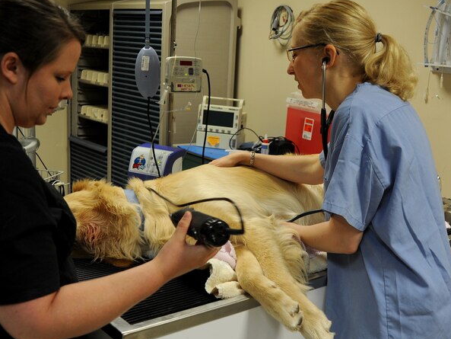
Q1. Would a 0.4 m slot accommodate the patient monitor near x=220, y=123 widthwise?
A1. Yes.

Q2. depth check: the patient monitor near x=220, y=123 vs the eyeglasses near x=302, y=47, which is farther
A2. It's the patient monitor.

